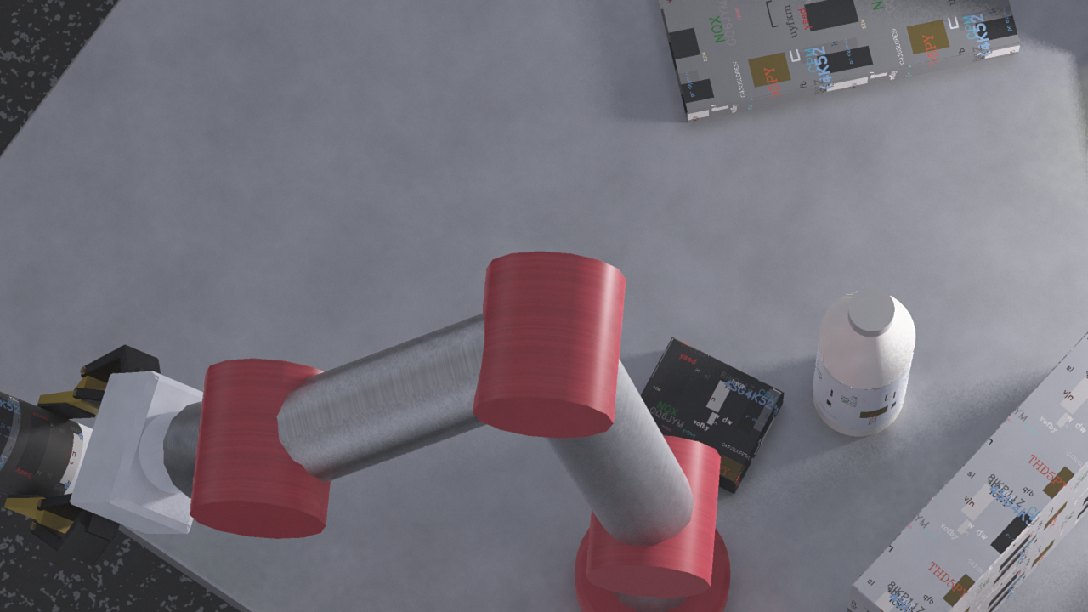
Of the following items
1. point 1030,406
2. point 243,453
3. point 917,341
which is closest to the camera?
point 243,453

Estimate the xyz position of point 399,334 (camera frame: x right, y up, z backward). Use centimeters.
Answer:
(-9.9, -2.0, -316.1)

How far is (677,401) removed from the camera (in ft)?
10.215

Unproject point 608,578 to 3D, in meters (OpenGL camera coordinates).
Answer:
(0.041, -0.174, -2.929)

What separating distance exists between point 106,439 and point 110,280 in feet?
1.312

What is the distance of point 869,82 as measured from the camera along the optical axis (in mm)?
3205

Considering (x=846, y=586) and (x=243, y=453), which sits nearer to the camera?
(x=243, y=453)

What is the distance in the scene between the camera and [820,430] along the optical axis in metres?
3.134

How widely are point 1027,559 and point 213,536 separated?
55.1 cm

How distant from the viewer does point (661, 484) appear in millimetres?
2817

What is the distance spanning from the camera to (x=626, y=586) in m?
2.944

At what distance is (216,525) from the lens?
268.9 centimetres

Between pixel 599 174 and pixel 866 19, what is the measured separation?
21.6cm

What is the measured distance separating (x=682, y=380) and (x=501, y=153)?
0.709ft

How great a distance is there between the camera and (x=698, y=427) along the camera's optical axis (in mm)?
3108

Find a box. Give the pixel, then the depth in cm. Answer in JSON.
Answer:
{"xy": [711, 407], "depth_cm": 311.2}

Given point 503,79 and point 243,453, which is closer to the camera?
point 243,453

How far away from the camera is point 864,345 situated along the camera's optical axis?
2.986m
